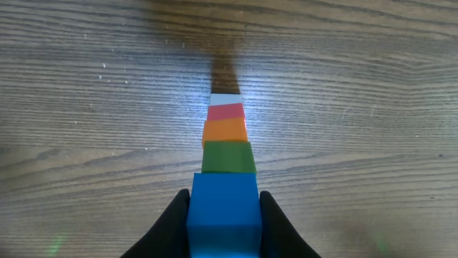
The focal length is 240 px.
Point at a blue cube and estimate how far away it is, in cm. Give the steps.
Pixel: (223, 223)
Opposite edges: (187, 215), (260, 215)
Apparent span = 260 - 187 = 73 px
Actual span: about 2.4 cm
Depth = focal length * actual span / apparent span = 240 * 2.4 / 73 = 7.9 cm
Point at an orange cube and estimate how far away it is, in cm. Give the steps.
Pixel: (226, 130)
Opposite edges: (203, 133), (245, 129)
Apparent span = sqrt((245 - 203)^2 + (133 - 129)^2) = 42 px
Actual span: about 2.4 cm
Depth = focal length * actual span / apparent span = 240 * 2.4 / 42 = 13.7 cm
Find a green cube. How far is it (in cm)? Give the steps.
Pixel: (227, 155)
Opposite edges: (203, 156), (253, 157)
Apparent span = sqrt((253 - 203)^2 + (157 - 156)^2) = 50 px
Actual span: about 2.4 cm
Depth = focal length * actual span / apparent span = 240 * 2.4 / 50 = 11.5 cm
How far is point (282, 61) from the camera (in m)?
0.19
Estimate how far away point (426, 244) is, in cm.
30.5
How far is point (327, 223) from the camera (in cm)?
28.0
